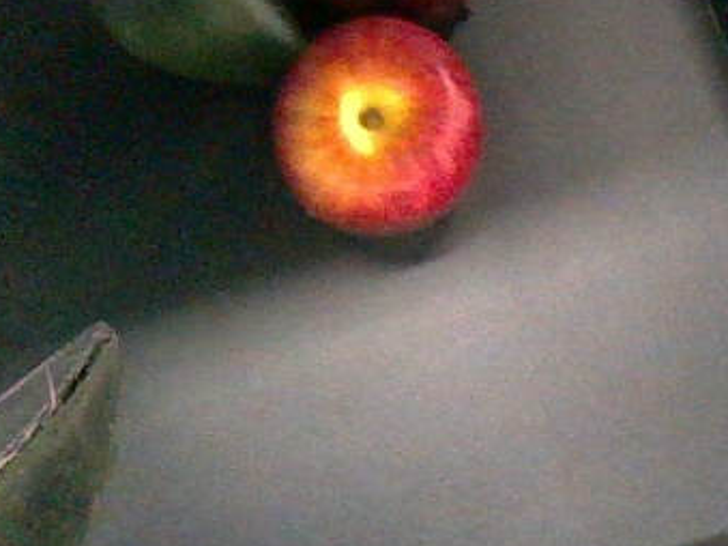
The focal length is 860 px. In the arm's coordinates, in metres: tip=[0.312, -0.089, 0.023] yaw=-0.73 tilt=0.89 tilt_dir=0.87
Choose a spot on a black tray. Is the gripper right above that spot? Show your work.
Black tray: at (381, 448)
Going straight down, the gripper lands at: (435, 456)
Gap right in the picture ≈ -0.020 m
Gap up in the picture ≈ 0.003 m
Picture right, in the arm's axes = (cos(yaw), sin(yaw)) = (cos(-0.73), sin(-0.73)) = (0.745, -0.667)
Picture up, in the arm's axes = (-sin(yaw), cos(yaw)) = (0.667, 0.745)
Move = gap right × picture right + gap up × picture up = -0.020 × (0.745, -0.667) + 0.003 × (0.667, 0.745) = (-0.013, 0.016) m
Target = tip + move = (0.312, -0.089) + (-0.013, 0.016) = (0.299, -0.073) m
Length of the move = √((-0.013)² + 0.016²) = 0.021 m
Lined up (within 0.02 m)? 0.021 ≥ 0.02, so no
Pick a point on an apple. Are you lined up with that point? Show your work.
Apple: at (374, 115)
Going straight down, the gripper lands at: (435, 456)
Gap right in the picture ≈ -0.022 m
Gap up in the picture ≈ 0.107 m
Picture right, in the arm's axes = (cos(yaw), sin(yaw)) = (cos(-0.73), sin(-0.73)) = (0.745, -0.667)
Picture up, in the arm's axes = (-sin(yaw), cos(yaw)) = (0.667, 0.745)
Move = gap right × picture right + gap up × picture up = -0.022 × (0.745, -0.667) + 0.107 × (0.667, 0.745) = (0.055, 0.094) m
Target = tip + move = (0.312, -0.089) + (0.055, 0.094) = (0.367, 0.005) m
Length of the move = √(0.055² + 0.094²) = 0.109 m
Lined up (within 0.02 m)? 0.109 ≥ 0.02, so no
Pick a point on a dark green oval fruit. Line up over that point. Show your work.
Dark green oval fruit: at (183, 7)
Going straight down, the gripper lands at: (435, 456)
Gap right in the picture ≈ -0.096 m
Gap up in the picture ≈ 0.155 m
Picture right, in the arm's axes = (cos(yaw), sin(yaw)) = (cos(-0.73), sin(-0.73)) = (0.745, -0.667)
Picture up, in the arm's axes = (-sin(yaw), cos(yaw)) = (0.667, 0.745)
Move = gap right × picture right + gap up × picture up = -0.096 × (0.745, -0.667) + 0.155 × (0.667, 0.745) = (0.032, 0.180) m
Target = tip + move = (0.312, -0.089) + (0.032, 0.180) = (0.344, 0.091) m
Length of the move = √(0.032² + 0.180²) = 0.183 m
Already lined up (within 0.02 m)? 0.183 ≥ 0.02, so no
